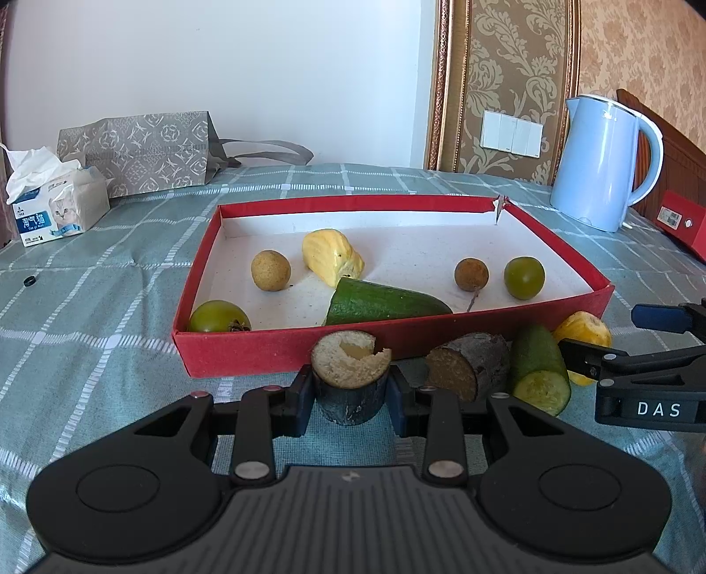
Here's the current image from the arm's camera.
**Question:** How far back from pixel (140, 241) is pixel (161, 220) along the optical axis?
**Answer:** 2.0 inches

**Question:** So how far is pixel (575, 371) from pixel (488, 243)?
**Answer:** 7.8 inches

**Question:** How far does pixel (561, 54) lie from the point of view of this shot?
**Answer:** 21.0 inches

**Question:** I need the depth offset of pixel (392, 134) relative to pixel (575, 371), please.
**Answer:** 22.5 inches

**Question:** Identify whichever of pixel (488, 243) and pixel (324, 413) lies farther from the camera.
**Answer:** Pixel (488, 243)

